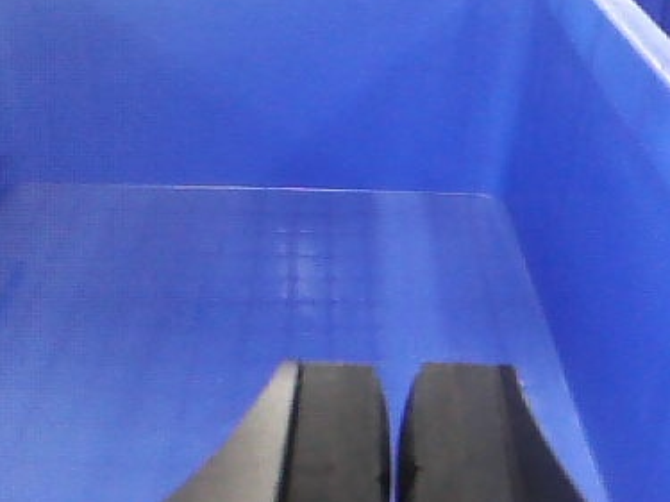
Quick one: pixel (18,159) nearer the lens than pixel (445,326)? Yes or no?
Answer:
no
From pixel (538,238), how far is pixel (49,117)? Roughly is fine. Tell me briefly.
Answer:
Straight-line distance, pixel (538,238) to pixel (49,117): 0.28 meters.
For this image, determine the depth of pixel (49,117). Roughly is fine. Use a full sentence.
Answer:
The range from the camera to pixel (49,117) is 0.51 meters.
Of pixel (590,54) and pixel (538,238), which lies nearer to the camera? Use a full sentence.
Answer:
Comparing pixel (590,54) and pixel (538,238), the smaller distance from the camera belongs to pixel (590,54).
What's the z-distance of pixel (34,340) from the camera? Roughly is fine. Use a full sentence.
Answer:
The estimated depth of pixel (34,340) from the camera is 0.41 meters.
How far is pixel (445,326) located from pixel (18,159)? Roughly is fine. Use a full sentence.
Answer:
distance from pixel (445,326) to pixel (18,159) is roughly 0.27 meters
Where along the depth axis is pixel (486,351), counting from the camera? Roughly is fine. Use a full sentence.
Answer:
The camera's distance to pixel (486,351) comes out to 0.41 meters.
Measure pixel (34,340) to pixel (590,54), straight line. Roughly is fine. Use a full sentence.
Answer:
The vector from pixel (34,340) to pixel (590,54) has a length of 0.28 meters.
